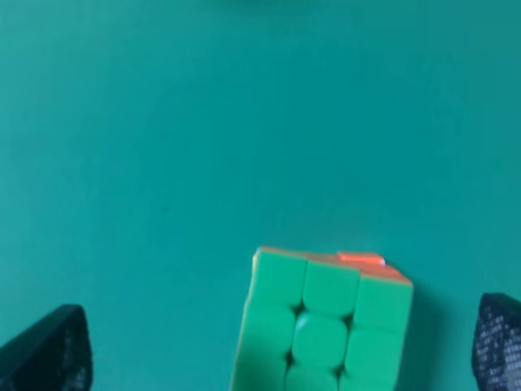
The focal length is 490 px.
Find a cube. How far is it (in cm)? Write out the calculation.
Location: (321, 336)
Opposite edges: (315, 367), (324, 316)
Apparent span = √((324 - 315)² + (367 - 316)²) = 52 px
Physical span ≈ 1.7 cm
Distance from the camera = focal length · physical span / apparent span = 490 · 1.7 / 52 = 16.0 cm
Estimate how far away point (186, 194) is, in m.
0.23
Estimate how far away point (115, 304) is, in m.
0.23
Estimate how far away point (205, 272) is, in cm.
22.9
